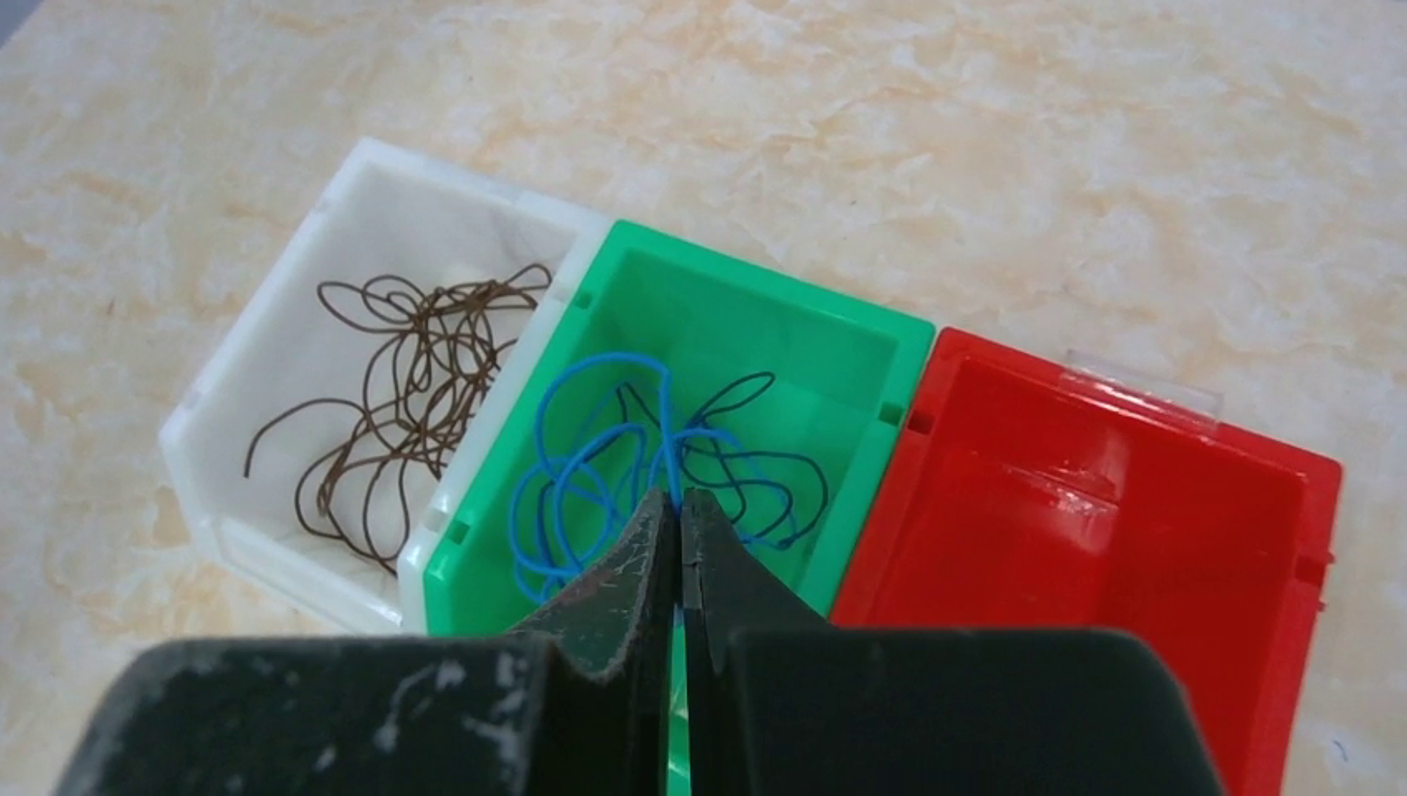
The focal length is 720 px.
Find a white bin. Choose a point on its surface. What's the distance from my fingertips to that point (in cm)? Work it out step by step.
Where the fingertips would meet: pixel (684, 502), depth ≈ 14.9 cm
White bin: pixel (417, 219), depth ≈ 30.6 cm
Forward = object depth - fingertip depth = 30.6 - 14.9 = 15.7 cm
Right of the fingertips ≈ -11.9 cm
Down from the fingertips ≈ -9.9 cm
Distance = √(forward² + right² + down²) = √(15.7² + (-11.9)² + (-9.9)²) = 22.0 cm
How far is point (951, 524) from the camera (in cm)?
28.4
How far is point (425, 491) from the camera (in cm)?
31.5
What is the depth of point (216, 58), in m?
0.43
